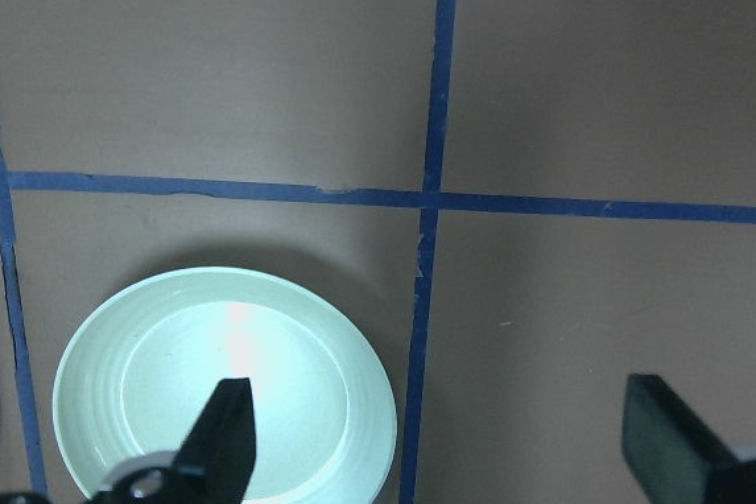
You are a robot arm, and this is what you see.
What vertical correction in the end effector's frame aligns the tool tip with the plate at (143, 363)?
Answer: The TCP, moving up or down in the gripper frame to center on the plate at (143, 363), needs to go 71 mm down.
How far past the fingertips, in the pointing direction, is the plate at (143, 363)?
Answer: The gripper's remaining advance to be level with the plate at (143, 363) is 189 mm.
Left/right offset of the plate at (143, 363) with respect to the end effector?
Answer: Taken left-right from the claw, the plate at (143, 363) is located 163 mm to the left.
